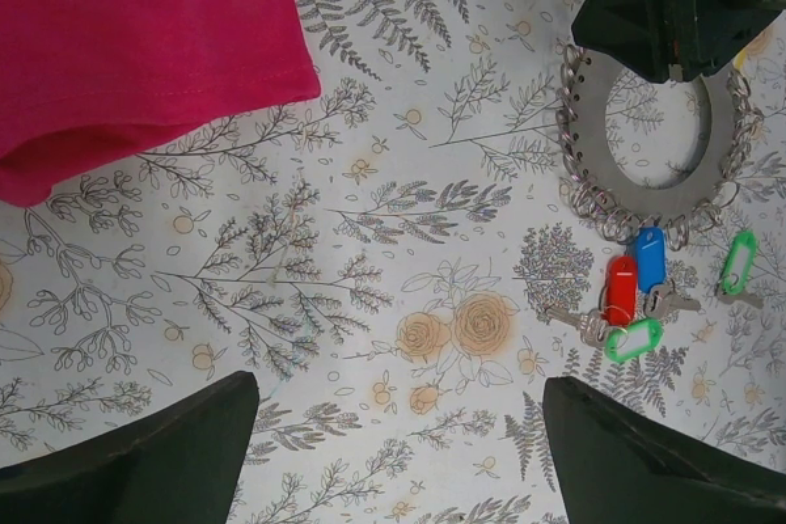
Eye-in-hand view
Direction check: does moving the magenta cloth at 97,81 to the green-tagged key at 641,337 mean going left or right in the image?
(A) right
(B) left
(A)

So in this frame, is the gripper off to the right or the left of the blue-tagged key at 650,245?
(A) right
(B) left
(B)

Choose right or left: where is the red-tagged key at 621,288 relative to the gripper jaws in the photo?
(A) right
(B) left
(A)

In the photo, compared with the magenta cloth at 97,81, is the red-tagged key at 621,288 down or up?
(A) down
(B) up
(A)

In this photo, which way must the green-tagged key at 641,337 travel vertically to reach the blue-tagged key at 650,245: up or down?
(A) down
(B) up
(B)

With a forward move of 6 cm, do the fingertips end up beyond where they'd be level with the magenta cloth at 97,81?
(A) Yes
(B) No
(B)

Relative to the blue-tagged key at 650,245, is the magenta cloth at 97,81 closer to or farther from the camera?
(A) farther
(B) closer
(B)

